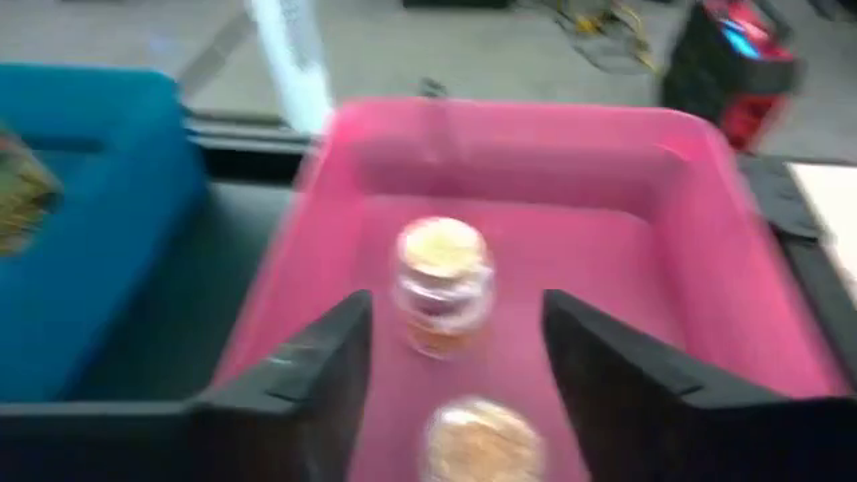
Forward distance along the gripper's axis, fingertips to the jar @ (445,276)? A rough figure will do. Looks like 55 mm.
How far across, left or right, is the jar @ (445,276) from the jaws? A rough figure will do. 4 mm left, more or less.
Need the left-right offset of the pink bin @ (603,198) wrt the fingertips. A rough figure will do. Just about 90 mm right.
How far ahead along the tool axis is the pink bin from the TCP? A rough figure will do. 148 mm forward.
